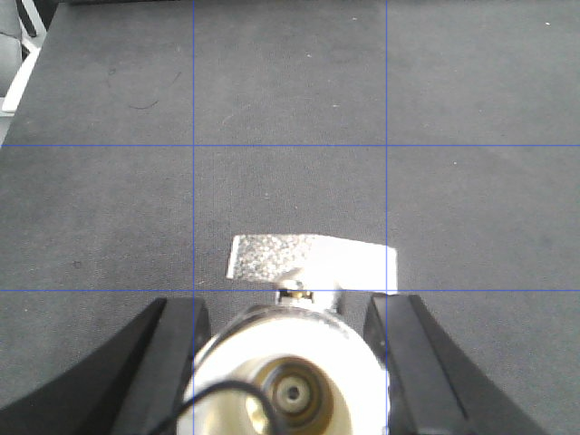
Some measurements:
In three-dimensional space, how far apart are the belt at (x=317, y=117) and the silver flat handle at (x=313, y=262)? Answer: About 0.496 m
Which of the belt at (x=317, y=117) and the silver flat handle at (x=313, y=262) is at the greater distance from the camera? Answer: The belt
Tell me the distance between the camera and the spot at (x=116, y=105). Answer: About 0.619 m
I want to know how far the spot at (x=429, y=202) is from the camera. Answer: About 0.518 m
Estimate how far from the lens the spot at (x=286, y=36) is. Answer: About 0.722 m
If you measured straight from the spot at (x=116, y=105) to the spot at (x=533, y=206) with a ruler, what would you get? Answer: About 0.542 m
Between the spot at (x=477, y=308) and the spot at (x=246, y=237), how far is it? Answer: About 0.373 m
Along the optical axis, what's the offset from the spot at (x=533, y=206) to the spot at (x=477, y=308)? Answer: About -0.077 m
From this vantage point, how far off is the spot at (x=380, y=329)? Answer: About 0.100 m
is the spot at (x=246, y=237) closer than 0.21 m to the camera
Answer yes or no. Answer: Yes
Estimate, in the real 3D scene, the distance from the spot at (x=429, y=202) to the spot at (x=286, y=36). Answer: About 0.371 m
